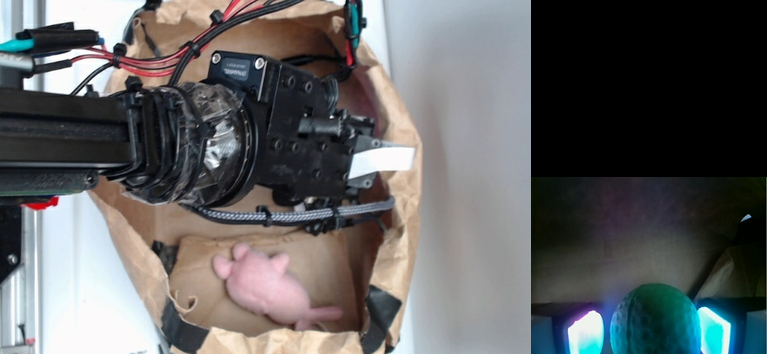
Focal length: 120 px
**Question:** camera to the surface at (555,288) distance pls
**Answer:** 0.071 m.

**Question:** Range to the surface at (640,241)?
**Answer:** 0.086 m.

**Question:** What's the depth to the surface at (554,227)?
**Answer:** 0.077 m.

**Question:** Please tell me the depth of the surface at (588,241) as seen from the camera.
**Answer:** 0.082 m.

